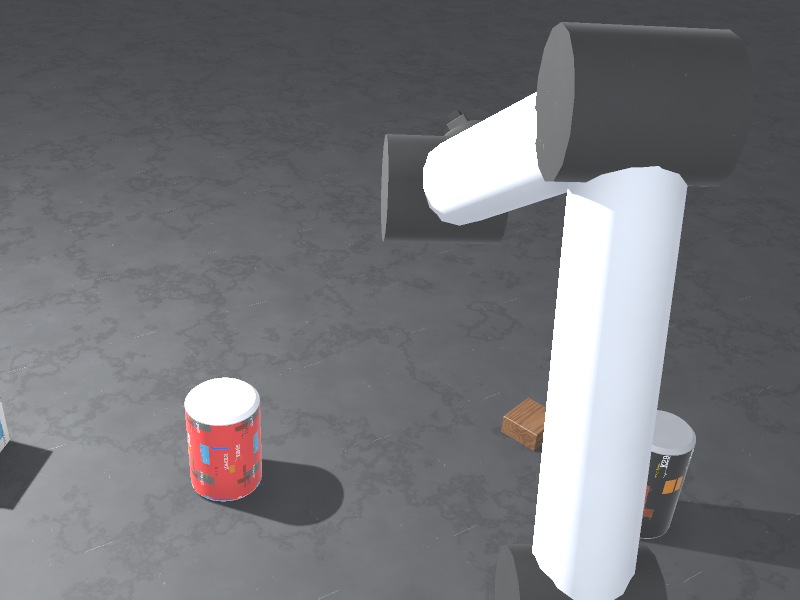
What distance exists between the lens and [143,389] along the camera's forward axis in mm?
1065

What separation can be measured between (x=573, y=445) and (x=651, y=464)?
1.127 feet

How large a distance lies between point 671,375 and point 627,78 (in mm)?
753

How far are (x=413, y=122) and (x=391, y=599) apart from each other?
1.22 meters

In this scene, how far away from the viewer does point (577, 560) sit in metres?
0.57

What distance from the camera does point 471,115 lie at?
1.91 meters

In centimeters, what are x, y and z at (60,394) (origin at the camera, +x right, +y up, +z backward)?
(-40.0, -11.1, -104.8)

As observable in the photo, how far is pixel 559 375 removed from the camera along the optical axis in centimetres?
54.9

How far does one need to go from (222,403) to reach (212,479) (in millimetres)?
82

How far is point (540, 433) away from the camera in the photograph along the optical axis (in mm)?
1007

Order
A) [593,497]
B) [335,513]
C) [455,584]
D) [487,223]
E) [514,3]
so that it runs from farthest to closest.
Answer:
[514,3], [335,513], [455,584], [487,223], [593,497]

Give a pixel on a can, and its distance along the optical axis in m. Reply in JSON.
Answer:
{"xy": [224, 438], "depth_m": 0.870}

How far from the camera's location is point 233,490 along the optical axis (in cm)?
90.9

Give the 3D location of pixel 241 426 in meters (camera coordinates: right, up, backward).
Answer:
(-0.155, -0.124, -0.871)

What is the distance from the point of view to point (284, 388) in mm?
1083

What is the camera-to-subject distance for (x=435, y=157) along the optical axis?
0.69 metres

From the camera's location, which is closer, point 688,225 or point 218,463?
point 218,463

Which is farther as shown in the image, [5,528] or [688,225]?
[688,225]
